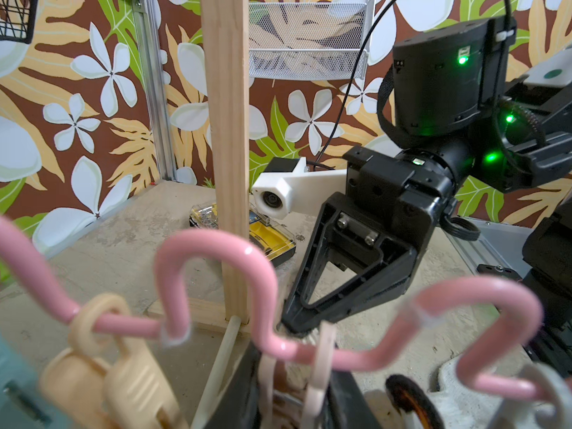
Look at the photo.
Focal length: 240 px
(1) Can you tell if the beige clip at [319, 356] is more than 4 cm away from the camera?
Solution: Yes
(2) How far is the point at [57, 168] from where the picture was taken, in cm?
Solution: Depth: 41 cm.
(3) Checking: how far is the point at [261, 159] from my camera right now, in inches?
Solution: 26 in or so.
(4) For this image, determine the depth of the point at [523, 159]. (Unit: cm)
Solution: Close to 16 cm.
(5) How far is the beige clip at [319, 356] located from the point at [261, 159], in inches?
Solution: About 24 in apart.
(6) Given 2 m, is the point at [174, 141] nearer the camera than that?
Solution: Yes
